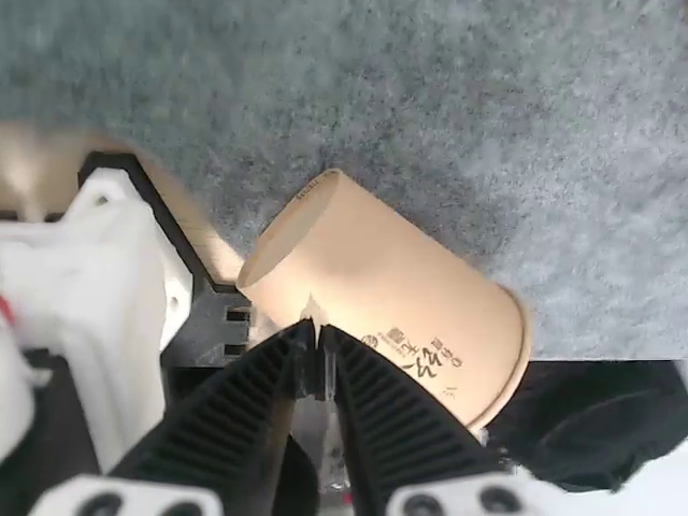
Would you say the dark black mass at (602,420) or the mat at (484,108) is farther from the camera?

dark black mass

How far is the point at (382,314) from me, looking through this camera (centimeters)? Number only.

15.3

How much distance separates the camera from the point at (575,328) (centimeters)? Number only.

25.2

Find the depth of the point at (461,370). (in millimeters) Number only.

156

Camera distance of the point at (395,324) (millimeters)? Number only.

154

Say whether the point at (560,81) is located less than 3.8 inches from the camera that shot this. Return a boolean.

false

